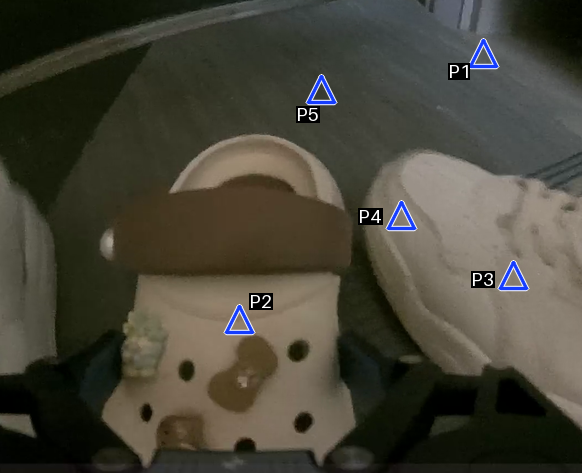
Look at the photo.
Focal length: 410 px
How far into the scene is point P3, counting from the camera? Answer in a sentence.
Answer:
In camera coordinates, point P3 has a depth of 6.1 inches.
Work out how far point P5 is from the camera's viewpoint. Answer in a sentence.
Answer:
Seen from the camera, point P5 lies at a depth of 12.6 inches.
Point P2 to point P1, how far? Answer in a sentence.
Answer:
The Euclidean distance from point P2 to point P1 measures 17.1 inches.
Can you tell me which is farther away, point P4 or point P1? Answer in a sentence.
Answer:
Of point P4 and point P1, the one sitting further away is point P1.
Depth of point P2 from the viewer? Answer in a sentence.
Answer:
Seen from the camera, point P2 lies at a depth of 4.5 inches.
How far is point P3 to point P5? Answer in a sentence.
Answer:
The Euclidean distance from point P3 to point P5 measures 8.9 inches.
